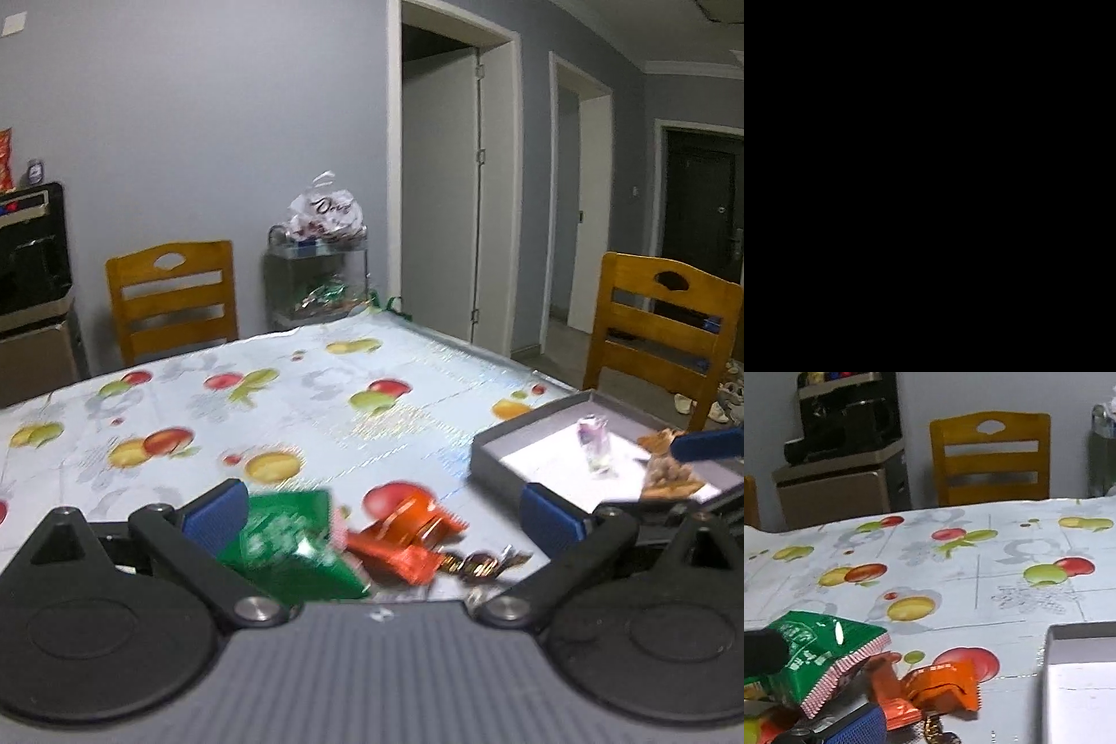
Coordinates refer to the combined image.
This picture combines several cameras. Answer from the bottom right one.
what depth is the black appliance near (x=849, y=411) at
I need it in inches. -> The camera is 55 inches from the black appliance near (x=849, y=411).
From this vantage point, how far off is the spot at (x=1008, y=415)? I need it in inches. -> I'd estimate 53 inches.
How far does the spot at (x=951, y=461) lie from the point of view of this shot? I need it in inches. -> 56 inches.
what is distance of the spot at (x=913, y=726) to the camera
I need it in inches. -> That's 11 inches.
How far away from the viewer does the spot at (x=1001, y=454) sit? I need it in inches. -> Close to 55 inches.
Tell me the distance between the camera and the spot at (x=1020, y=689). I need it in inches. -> Somewhere near 12 inches.
